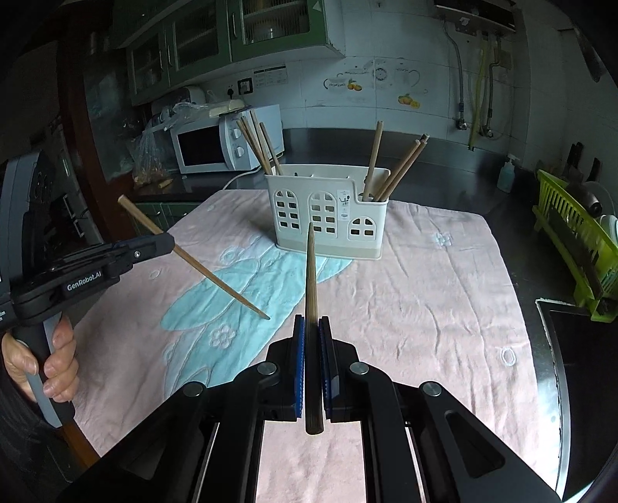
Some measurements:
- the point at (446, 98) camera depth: 28 in
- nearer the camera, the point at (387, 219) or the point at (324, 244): The point at (324, 244)
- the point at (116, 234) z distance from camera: 41 in
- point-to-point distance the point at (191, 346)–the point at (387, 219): 18 in
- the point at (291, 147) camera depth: 43 in
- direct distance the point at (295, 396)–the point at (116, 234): 58 in
